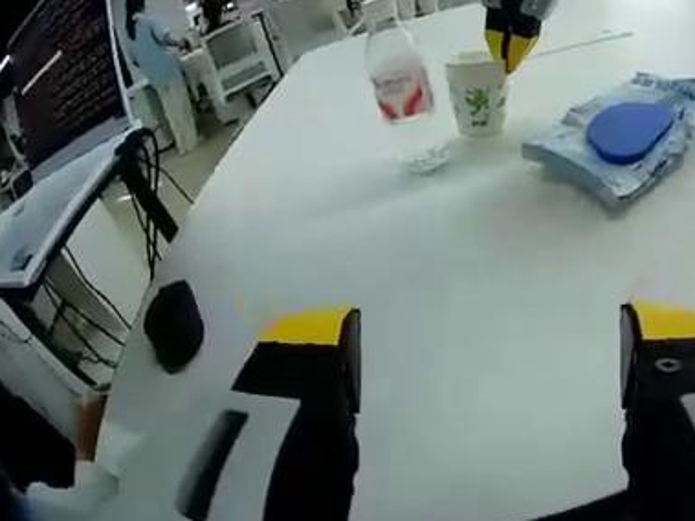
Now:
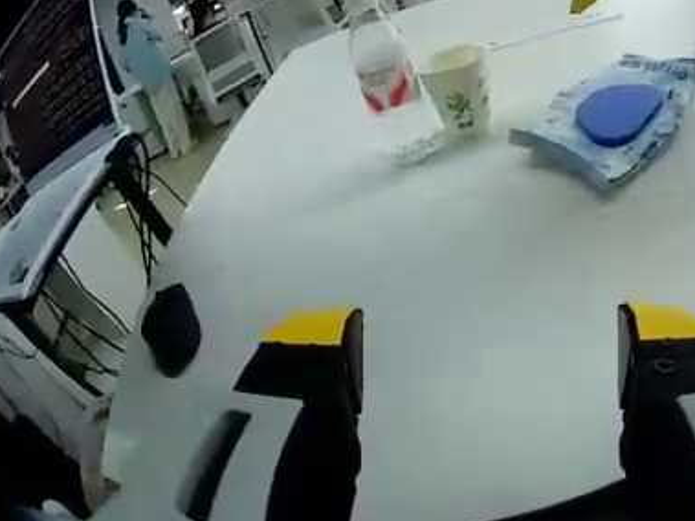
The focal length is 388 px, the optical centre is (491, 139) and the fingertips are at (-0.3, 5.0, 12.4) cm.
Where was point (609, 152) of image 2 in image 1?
[618, 169]
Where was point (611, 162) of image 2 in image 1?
[621, 179]
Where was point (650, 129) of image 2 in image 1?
[659, 148]
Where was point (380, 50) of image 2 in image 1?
[397, 59]
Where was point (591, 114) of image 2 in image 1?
[602, 131]
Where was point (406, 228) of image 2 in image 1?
[415, 236]
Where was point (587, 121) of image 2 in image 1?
[598, 138]
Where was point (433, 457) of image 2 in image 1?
[434, 460]
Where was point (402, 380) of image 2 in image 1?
[406, 385]
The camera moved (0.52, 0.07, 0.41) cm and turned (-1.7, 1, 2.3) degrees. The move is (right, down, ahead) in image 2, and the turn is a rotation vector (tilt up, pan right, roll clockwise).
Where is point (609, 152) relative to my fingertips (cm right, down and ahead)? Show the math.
Same point in image 1: (618, 169)
Lens distortion: small
With the camera's turn undone = (618, 169) rotated by (1.7, -1, -2.3) degrees = (611, 152)
Shift in x = 611 - 609 = 2 px, too small to triangulate
Depth by eye ~ 31.9 cm
Right of the camera ~ 10.0 cm
Down from the camera ~ 1.1 cm
Offset = (right, down, depth) - fingertips = (10.0, 1.1, 31.9) - (-0.3, 5.0, 12.4) = (10.3, -3.9, 19.5) cm
Between the fingers? no
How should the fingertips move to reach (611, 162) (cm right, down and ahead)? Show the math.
Same point in image 1: (621, 179)
Lens distortion: small
With the camera's turn undone = (621, 179) rotated by (1.7, -1, -2.3) degrees = (614, 162)
Shift in x = 614 - 611 = 3 px, too small to triangulate
Depth by eye ~ 30.4 cm
Right of the camera ~ 9.8 cm
Down from the camera ~ 1.9 cm
Offset = (right, down, depth) - fingertips = (9.8, 1.9, 30.4) - (-0.3, 5.0, 12.4) = (10.1, -3.1, 18.0) cm
Between the fingers? no
